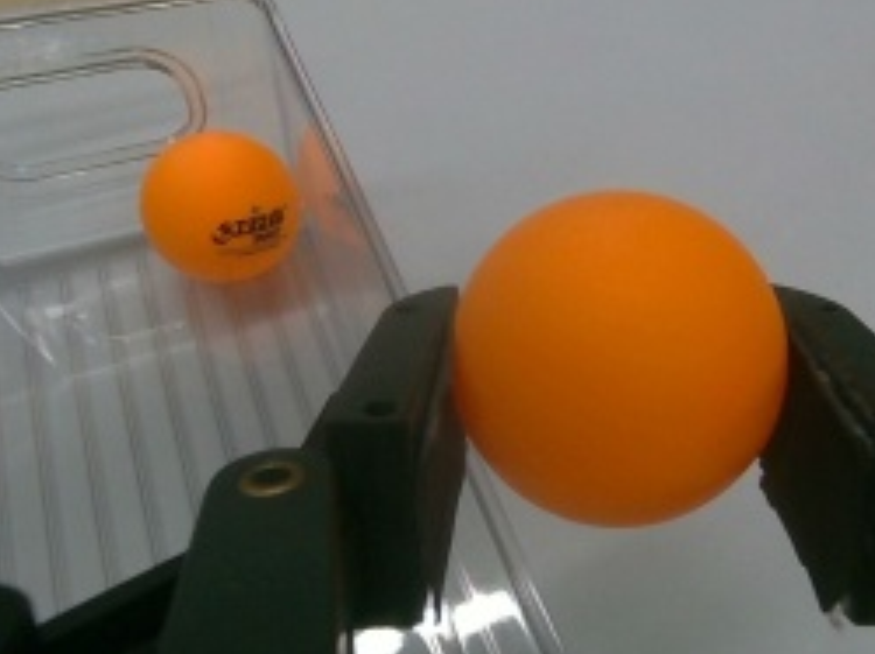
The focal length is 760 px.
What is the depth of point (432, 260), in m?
0.232
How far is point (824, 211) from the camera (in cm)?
26.6
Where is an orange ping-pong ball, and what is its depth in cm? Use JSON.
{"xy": [621, 330], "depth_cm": 7.0}
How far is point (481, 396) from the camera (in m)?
0.077
